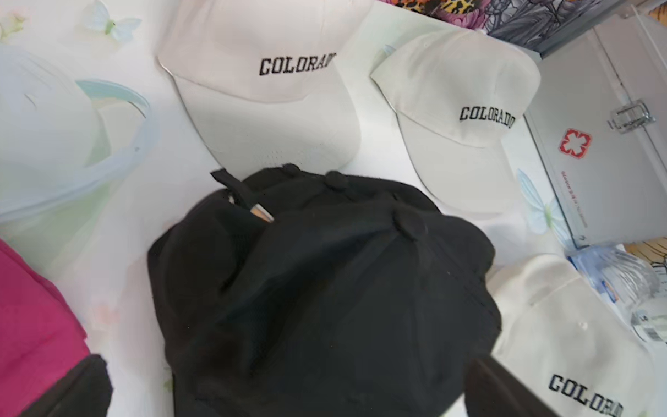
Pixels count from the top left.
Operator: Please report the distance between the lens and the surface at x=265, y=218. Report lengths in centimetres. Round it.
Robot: 18 centimetres
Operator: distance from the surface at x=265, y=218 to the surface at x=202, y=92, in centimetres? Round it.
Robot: 17 centimetres
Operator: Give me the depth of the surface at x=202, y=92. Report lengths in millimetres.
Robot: 301 millimetres
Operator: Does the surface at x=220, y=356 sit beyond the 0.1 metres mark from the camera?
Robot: yes
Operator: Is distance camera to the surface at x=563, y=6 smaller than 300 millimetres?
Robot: no
